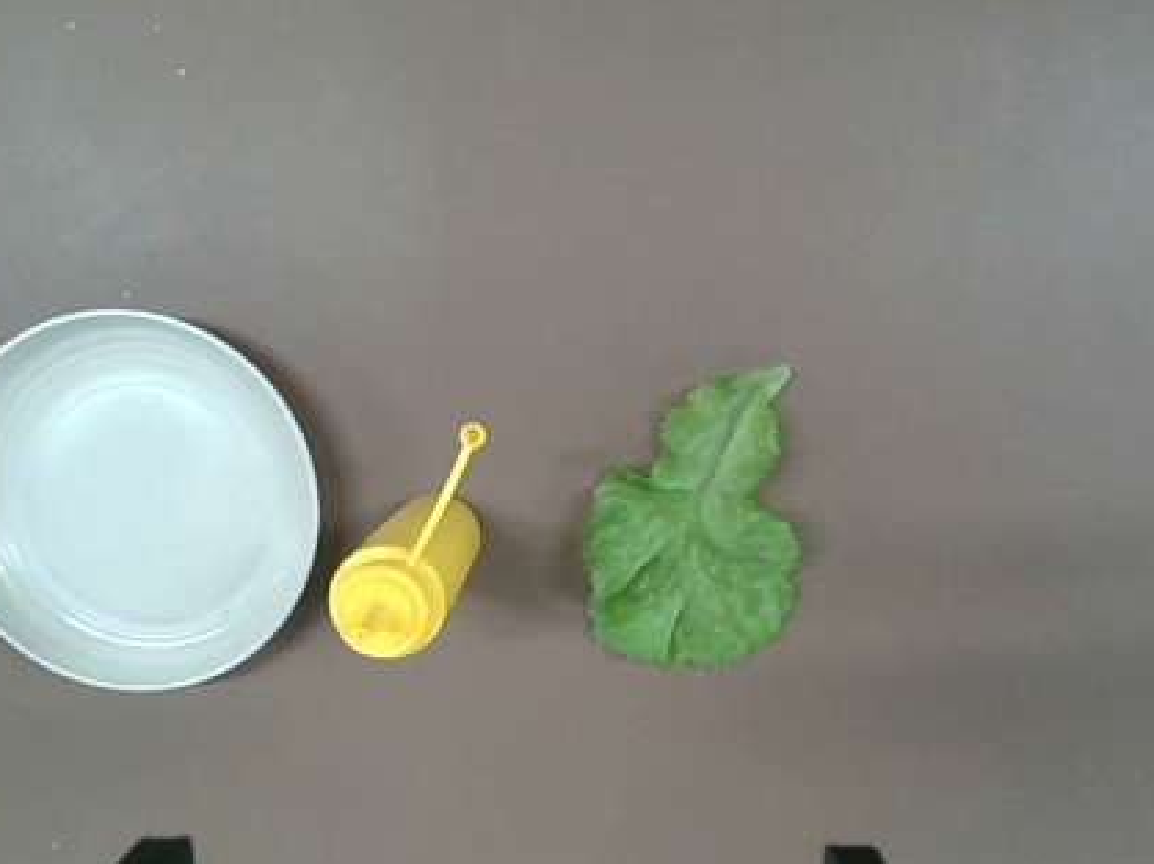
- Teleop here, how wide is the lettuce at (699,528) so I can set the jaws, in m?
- 0.098 m
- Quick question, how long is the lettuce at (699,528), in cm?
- 14.0 cm
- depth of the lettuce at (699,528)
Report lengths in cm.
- 55.1 cm
